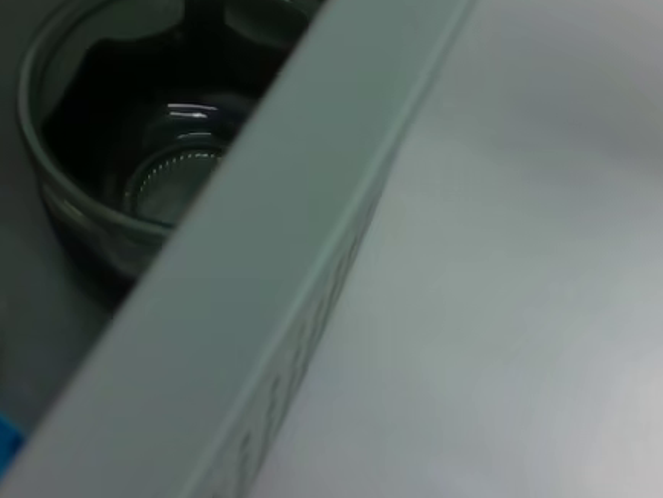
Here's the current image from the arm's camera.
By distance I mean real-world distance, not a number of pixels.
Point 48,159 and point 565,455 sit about 14 cm from each other.
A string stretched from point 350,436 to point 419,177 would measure 8 cm.
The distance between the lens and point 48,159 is 18 cm.
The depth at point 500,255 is 25 cm.
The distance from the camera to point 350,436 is 22 cm.
